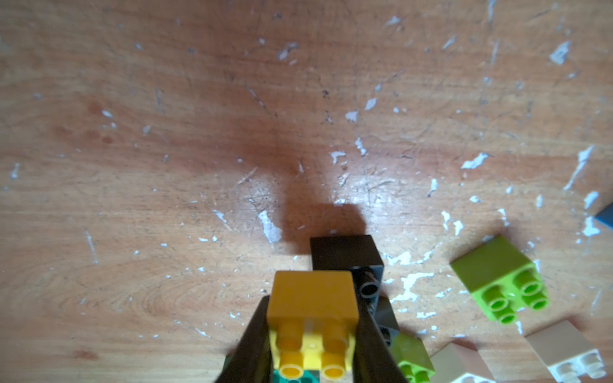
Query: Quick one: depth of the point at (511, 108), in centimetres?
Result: Roughly 8.9 centimetres
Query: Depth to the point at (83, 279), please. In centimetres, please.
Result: Roughly 12.1 centimetres
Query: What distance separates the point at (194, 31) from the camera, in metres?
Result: Roughly 0.073 metres
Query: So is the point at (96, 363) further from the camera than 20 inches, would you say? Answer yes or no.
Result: No
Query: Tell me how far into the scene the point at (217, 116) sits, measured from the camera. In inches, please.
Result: Roughly 3.3 inches
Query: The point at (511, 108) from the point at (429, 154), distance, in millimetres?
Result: Roughly 35 millimetres
